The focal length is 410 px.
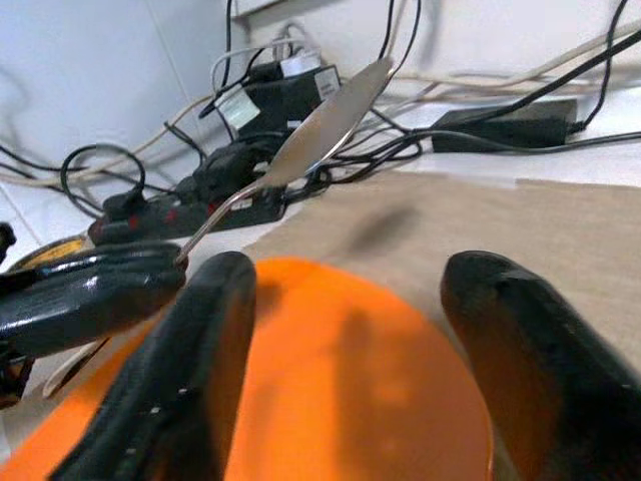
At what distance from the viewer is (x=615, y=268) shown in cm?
22.3

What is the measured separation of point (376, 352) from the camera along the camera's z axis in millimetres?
207

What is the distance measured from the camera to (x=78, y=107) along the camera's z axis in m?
0.55

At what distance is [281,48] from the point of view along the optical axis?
59.7cm

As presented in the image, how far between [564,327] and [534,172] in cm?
32.4

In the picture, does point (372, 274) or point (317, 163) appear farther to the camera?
point (372, 274)

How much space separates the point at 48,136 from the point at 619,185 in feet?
2.09

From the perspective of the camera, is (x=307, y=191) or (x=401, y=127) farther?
(x=401, y=127)

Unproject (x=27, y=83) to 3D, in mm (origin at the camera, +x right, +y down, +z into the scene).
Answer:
(-374, -193, 509)

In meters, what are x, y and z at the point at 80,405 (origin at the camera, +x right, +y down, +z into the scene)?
(-0.137, 0.097, 0.227)

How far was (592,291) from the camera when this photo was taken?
21.3cm

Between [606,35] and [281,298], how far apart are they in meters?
0.34

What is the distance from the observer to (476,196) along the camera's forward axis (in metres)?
0.34

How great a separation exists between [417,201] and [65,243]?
369 mm

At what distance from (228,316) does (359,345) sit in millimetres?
155

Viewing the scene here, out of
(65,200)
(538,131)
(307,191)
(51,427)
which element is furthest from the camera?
(65,200)

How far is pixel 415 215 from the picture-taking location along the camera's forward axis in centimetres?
33.5

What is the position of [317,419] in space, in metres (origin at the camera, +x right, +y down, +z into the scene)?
(-0.001, 0.085, 0.185)

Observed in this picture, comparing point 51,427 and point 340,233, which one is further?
point 340,233

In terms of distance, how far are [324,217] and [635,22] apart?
30.1cm

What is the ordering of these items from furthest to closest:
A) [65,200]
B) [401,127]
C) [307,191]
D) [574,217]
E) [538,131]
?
[65,200] > [401,127] > [307,191] > [538,131] > [574,217]

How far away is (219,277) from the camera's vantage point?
81 mm

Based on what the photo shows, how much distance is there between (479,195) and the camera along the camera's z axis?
13.23 inches
